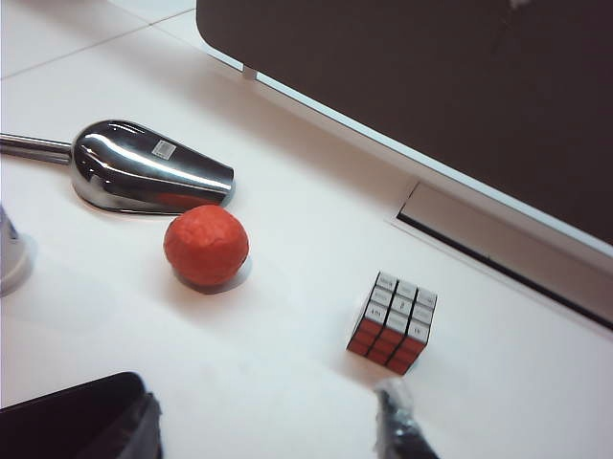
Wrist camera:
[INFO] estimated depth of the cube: 0.37 metres
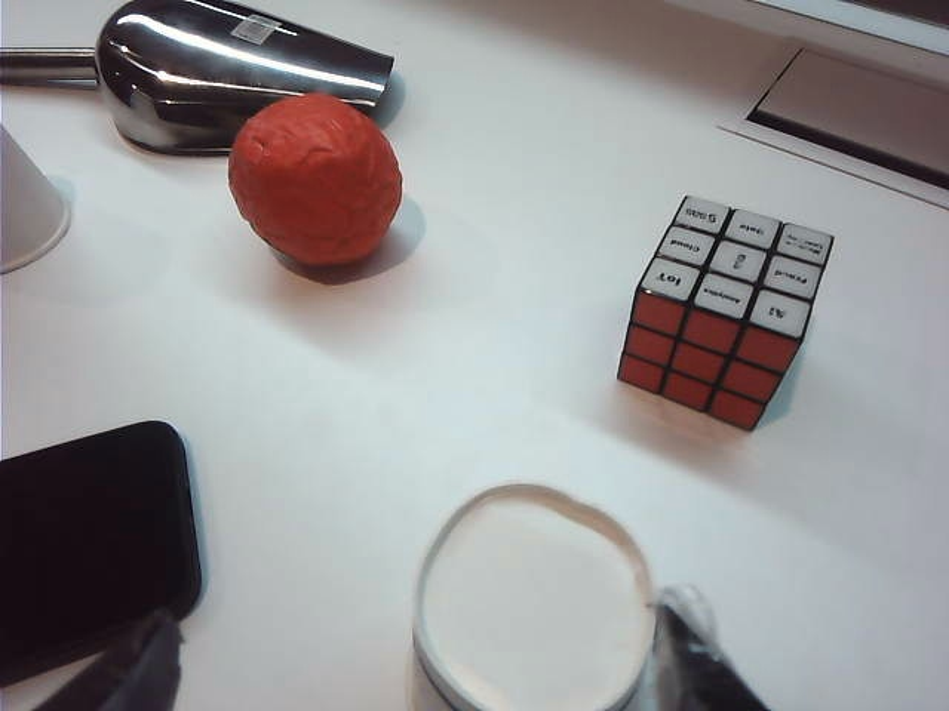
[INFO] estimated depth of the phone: 0.24 metres
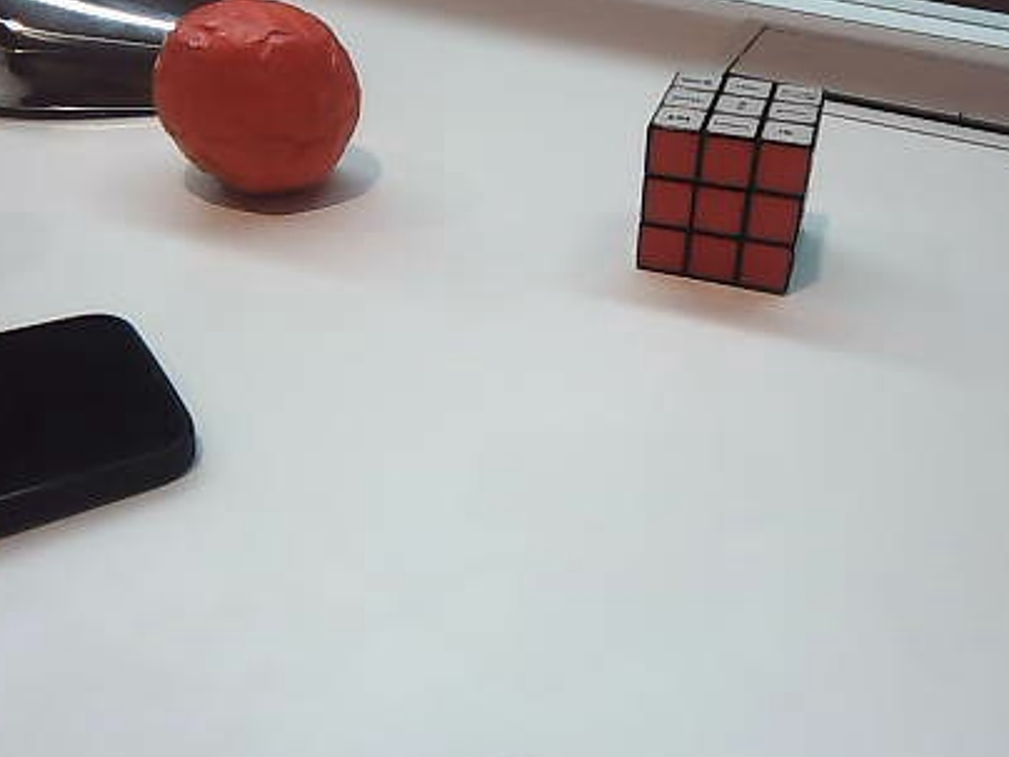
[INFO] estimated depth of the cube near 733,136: 0.39 metres
